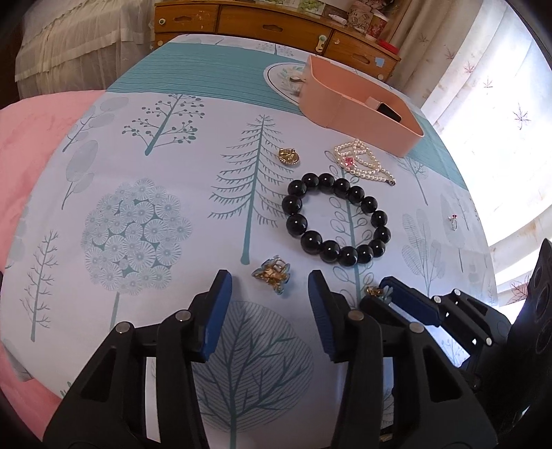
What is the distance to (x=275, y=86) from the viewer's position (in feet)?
0.853

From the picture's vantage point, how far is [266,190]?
6.60 inches

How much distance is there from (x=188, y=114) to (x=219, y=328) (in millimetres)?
201

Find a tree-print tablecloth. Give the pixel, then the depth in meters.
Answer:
(145, 214), 0.134 meters

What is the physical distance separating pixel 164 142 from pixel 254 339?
17.6 centimetres

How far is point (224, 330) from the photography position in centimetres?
11.3

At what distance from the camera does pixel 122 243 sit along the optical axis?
0.121m

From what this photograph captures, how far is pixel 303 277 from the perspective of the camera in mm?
140

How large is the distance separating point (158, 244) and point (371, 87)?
14.47 inches

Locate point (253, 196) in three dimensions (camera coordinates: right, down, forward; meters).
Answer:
(-0.013, -0.016, 0.162)

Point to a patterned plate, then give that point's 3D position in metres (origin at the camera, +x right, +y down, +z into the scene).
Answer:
(279, 78), at (0.014, -0.215, 0.279)

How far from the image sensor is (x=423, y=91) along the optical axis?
0.597 meters

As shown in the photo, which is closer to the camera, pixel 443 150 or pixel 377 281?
pixel 377 281

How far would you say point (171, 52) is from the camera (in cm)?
27.6

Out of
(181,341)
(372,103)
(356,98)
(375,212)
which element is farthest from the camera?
(356,98)

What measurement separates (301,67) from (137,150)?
334 mm

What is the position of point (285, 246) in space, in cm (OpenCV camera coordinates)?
(1.0, 2.1, 14.8)

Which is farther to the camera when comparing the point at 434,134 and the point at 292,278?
the point at 434,134

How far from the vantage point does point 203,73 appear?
0.805 feet
